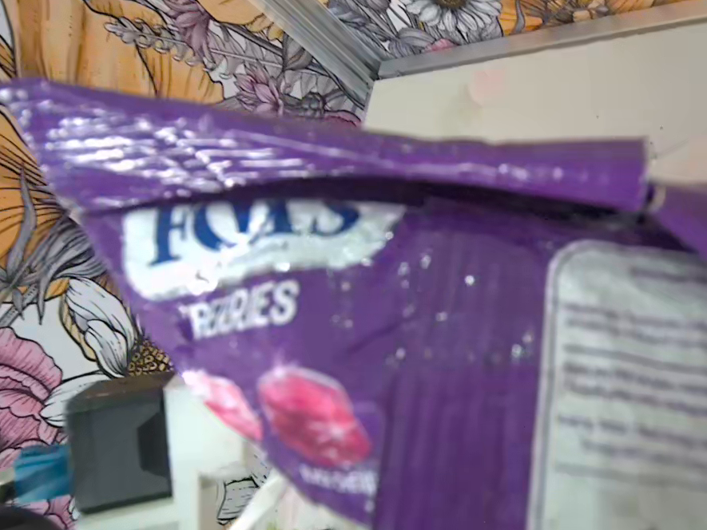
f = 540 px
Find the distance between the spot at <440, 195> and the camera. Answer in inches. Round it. 3 inches
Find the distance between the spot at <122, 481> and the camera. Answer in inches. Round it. 6 inches
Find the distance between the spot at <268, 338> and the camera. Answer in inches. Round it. 3 inches
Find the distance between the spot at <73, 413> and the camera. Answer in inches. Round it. 6 inches
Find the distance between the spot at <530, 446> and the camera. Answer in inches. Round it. 2 inches
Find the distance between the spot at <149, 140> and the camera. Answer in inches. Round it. 3 inches
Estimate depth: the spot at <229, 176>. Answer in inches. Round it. 3 inches
